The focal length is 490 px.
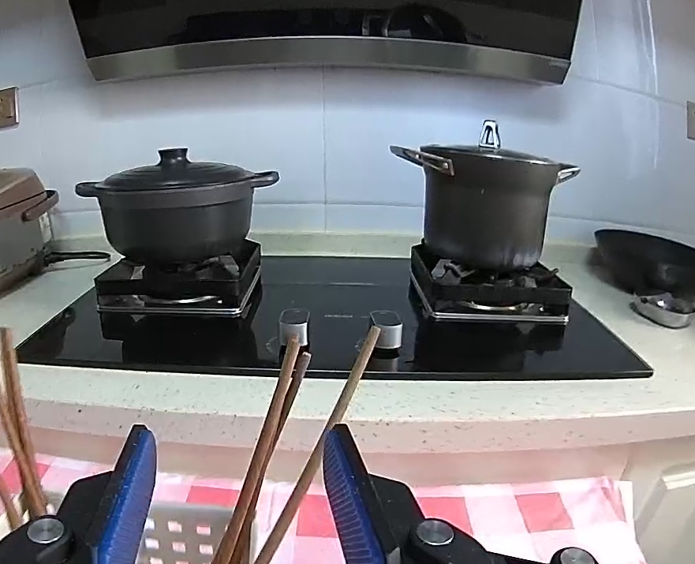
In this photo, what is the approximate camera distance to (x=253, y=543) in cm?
22.9

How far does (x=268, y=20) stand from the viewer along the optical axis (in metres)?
0.738

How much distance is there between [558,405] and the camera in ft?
1.498

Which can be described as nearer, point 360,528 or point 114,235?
point 360,528

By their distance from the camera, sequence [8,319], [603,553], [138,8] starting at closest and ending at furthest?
[603,553], [8,319], [138,8]

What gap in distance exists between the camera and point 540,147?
95.6cm

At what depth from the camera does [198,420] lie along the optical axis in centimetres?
41.9

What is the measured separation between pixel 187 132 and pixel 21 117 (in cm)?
40.3

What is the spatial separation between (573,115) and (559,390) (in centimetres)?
70.6

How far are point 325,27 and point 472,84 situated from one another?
1.083 feet

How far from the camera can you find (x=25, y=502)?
21.6 centimetres

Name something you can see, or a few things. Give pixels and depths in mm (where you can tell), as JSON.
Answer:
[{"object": "black hob", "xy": [393, 337], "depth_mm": 529}, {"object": "wok", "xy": [657, 262]}]

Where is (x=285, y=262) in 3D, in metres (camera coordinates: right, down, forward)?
(-0.110, -0.036, 0.872)

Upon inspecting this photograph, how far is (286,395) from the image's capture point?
0.776 ft

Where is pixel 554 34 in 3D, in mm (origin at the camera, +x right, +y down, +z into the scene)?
(401, -448, 755)

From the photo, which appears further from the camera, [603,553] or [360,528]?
[603,553]

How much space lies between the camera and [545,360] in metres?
0.549

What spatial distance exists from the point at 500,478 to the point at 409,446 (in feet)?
0.407
